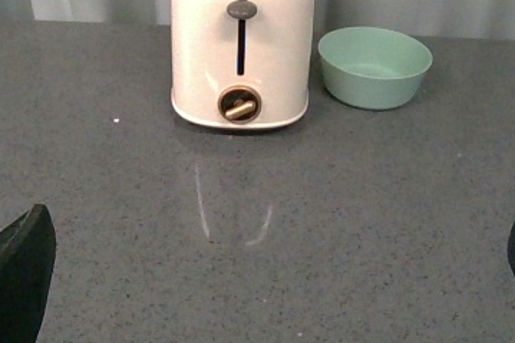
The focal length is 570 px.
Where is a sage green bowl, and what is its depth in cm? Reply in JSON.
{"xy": [372, 82], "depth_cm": 56.7}
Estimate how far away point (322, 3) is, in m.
0.762
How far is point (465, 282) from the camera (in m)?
0.403
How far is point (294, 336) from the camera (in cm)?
36.3
